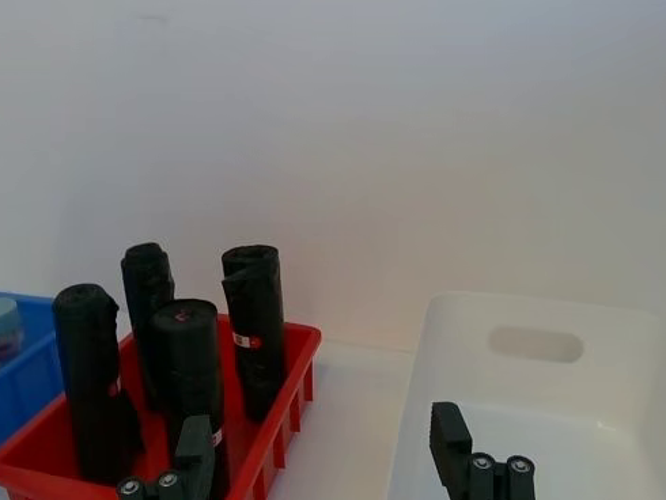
I'm trying to figure out how much farther back the point at (263, 419) is than the point at (494, 484). Any idea (millimeters)?
328 millimetres
Is it the case that the point at (30, 246) is closer to the camera than the point at (402, 106)?
No
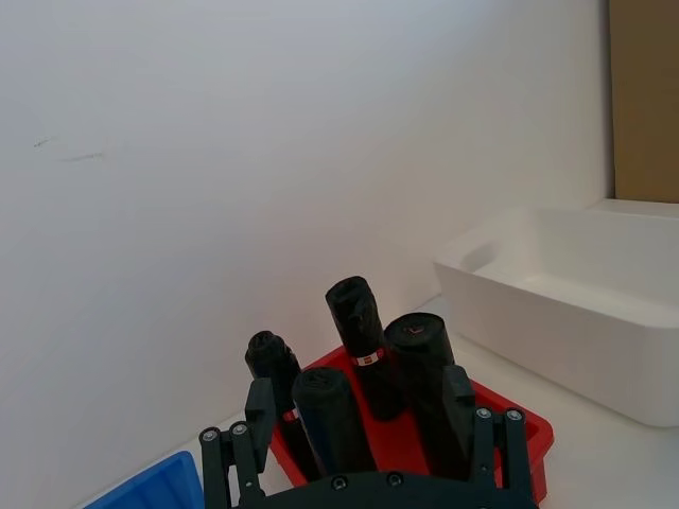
Is it the case that the point at (218, 21) is closer to the camera than the point at (231, 374)?
Yes
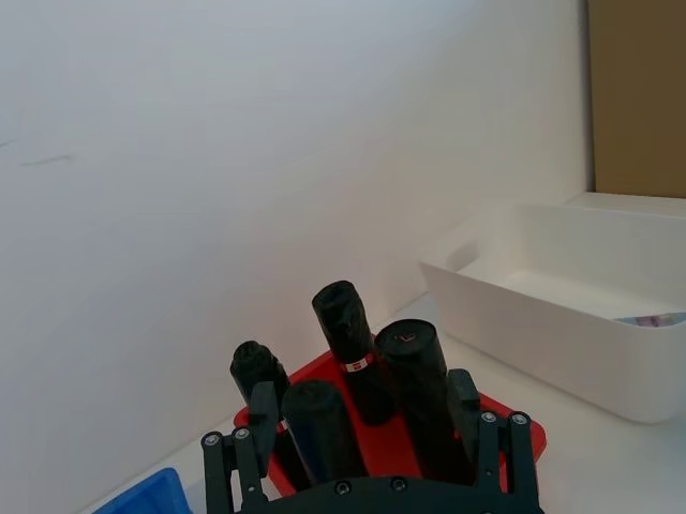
Is it the case that the point at (545, 19) is closer to the camera than the point at (451, 348)?
No
